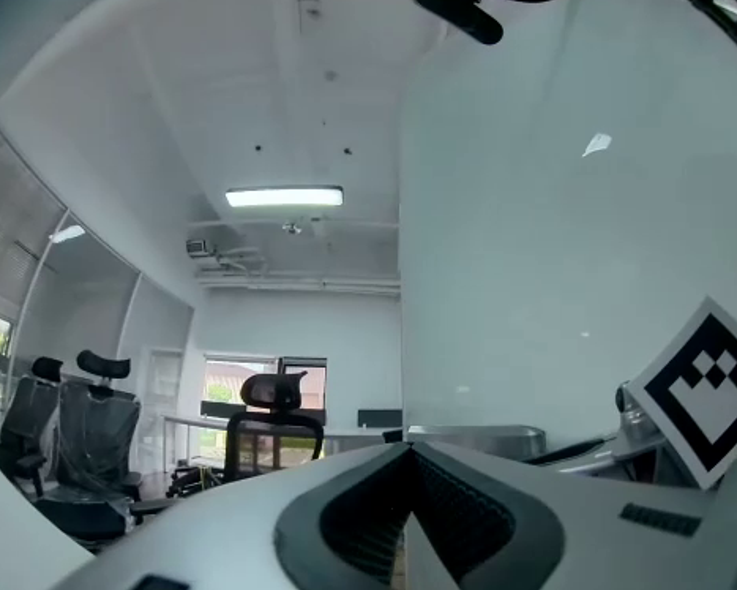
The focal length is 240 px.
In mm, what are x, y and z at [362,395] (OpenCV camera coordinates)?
(-118, 1418, 3215)

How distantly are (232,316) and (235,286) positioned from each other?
19.89 inches

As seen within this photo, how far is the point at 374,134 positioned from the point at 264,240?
2.65 metres

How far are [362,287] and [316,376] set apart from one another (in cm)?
152.0

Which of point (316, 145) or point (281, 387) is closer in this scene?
point (281, 387)

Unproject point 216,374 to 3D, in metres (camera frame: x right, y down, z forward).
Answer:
(-2.535, 1.224, 3.569)

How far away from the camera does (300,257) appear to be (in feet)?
13.64

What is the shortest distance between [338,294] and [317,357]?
3.492ft

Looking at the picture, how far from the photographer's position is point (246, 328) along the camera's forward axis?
3.74m

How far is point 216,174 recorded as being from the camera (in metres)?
2.92

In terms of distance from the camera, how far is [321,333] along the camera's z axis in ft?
12.02

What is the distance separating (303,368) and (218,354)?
4.768 feet

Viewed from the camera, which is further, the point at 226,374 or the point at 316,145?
the point at 226,374

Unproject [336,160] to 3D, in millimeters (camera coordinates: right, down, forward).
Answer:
(-405, -1605, 2743)

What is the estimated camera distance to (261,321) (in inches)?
149.10

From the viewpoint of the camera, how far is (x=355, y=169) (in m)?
2.85

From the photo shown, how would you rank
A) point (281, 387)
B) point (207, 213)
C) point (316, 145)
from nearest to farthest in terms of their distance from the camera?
point (281, 387)
point (316, 145)
point (207, 213)

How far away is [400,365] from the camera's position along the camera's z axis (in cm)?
338.2

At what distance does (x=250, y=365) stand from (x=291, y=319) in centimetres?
99.0

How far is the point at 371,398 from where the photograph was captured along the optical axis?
125.22 inches

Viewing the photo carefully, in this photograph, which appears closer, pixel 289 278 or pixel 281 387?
pixel 281 387

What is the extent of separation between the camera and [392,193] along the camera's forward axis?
122.32 inches

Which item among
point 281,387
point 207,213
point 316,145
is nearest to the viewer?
point 281,387
